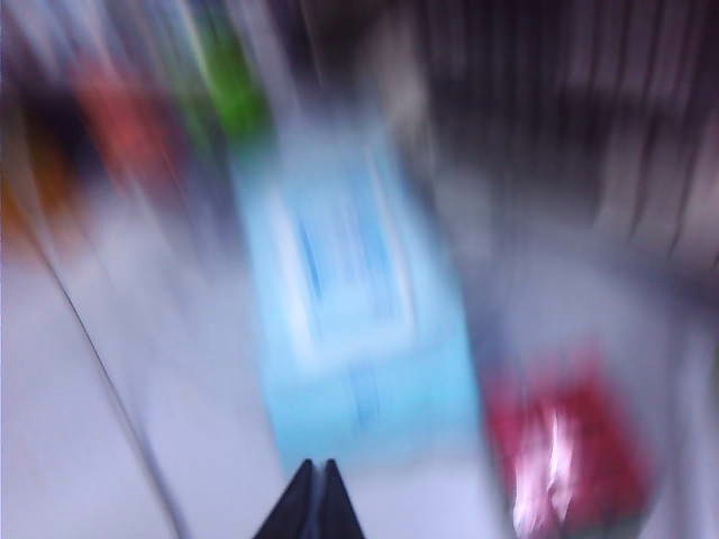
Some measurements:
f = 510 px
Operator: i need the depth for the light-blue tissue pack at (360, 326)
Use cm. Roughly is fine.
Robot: 30 cm.
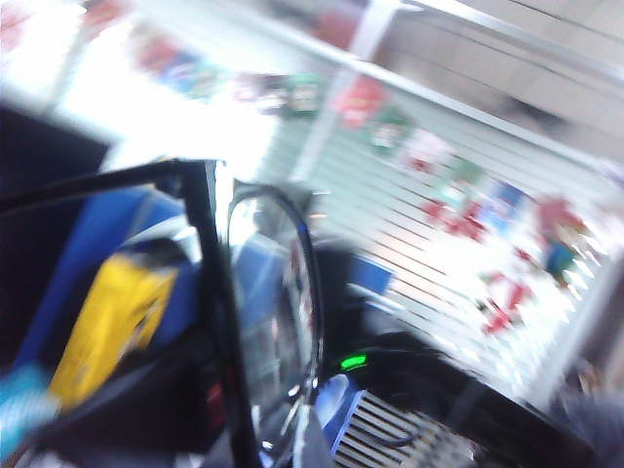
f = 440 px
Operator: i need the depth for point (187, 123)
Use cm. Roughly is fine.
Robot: 238 cm.
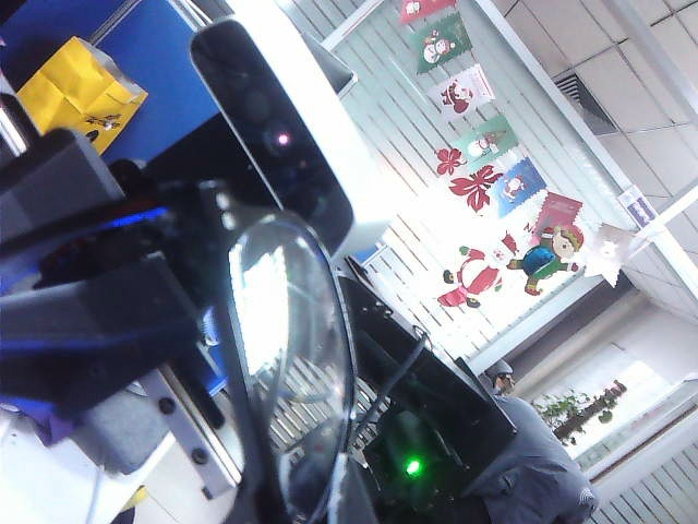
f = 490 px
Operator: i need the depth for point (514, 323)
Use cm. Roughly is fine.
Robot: 212 cm.
